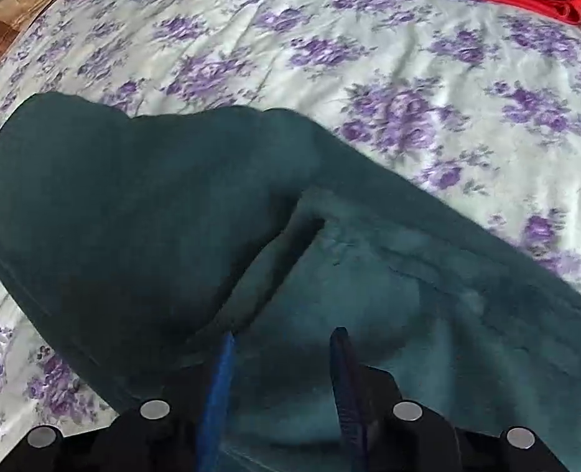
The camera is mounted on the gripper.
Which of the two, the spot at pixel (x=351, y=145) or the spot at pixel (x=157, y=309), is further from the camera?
spot at pixel (x=351, y=145)
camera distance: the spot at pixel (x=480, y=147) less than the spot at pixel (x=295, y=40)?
yes
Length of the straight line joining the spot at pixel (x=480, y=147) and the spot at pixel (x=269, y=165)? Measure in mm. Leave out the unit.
120
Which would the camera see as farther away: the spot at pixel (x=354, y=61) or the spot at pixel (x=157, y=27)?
spot at pixel (x=157, y=27)
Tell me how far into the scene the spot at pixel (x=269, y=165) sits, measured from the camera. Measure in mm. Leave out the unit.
214
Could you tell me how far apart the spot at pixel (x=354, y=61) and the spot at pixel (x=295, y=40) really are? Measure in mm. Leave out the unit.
61
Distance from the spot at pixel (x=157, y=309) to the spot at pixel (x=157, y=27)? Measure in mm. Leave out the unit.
297
